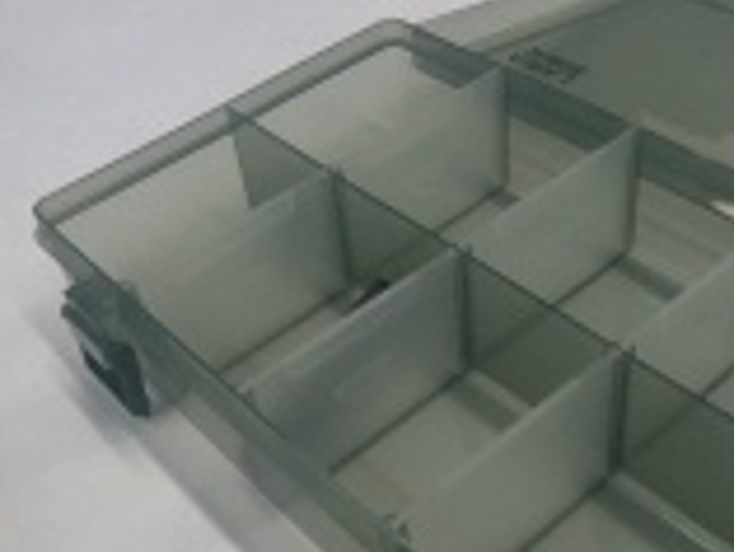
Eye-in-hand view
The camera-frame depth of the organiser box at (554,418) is 202 millimeters.
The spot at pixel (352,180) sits 276 millimeters from the camera.
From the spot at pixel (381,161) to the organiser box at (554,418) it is 104 millimeters.
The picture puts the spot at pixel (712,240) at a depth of 291 millimeters.
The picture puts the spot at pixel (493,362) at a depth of 254 millimeters.
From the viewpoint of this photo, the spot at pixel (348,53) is 316 millimeters away.
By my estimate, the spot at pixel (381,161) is 280 millimeters from the camera.
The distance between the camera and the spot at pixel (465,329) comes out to 253 millimeters.
